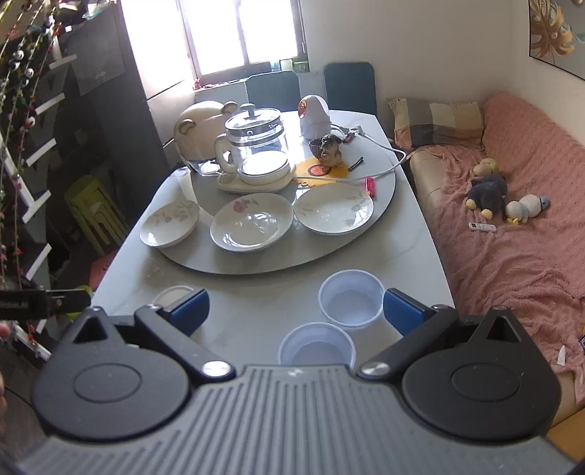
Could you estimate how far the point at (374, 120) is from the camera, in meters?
1.141 m
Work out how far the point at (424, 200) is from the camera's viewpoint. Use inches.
54.6 in
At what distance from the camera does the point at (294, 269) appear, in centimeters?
56.8 cm
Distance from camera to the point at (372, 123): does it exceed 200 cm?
No
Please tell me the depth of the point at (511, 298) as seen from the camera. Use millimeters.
725 mm
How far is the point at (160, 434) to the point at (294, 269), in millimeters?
538 mm
